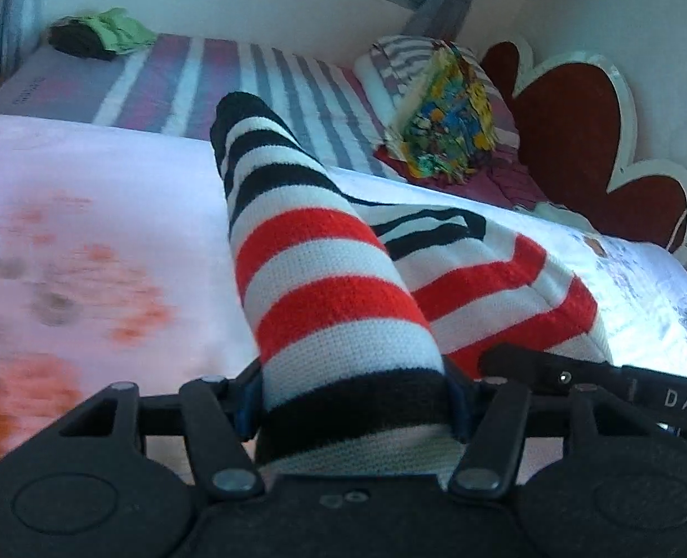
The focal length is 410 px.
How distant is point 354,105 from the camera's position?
1.450 metres

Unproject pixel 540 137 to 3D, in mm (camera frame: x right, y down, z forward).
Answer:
(826, -587, 1513)

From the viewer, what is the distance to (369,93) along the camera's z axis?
59.99 inches

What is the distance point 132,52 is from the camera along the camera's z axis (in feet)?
3.760

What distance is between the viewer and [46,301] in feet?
0.787

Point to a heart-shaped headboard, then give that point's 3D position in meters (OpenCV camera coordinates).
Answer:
(584, 136), at (0.924, -0.543, 1.318)

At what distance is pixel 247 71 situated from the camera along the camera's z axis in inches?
52.37

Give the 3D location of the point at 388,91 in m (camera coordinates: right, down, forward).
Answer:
(0.165, -0.702, 1.430)

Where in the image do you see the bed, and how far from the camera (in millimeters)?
(62, 218), 291 millimeters

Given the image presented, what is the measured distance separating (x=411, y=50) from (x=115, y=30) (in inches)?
44.98

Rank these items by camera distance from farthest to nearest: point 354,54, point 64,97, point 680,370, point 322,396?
point 354,54 → point 64,97 → point 680,370 → point 322,396

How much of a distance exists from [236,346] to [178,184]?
0.190 meters

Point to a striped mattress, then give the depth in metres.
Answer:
(213, 80), 1.187 metres

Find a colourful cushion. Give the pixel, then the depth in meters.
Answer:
(449, 113), 1.303 meters

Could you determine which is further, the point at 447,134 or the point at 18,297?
the point at 447,134

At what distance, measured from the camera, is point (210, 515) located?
0.173ft

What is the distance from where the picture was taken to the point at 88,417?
0.258 ft

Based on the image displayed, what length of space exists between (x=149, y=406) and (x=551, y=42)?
81.56 inches

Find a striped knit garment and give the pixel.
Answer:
(324, 274)

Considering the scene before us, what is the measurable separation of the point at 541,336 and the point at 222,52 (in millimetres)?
1629

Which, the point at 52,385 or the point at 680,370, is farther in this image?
the point at 680,370

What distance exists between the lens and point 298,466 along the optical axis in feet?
0.334
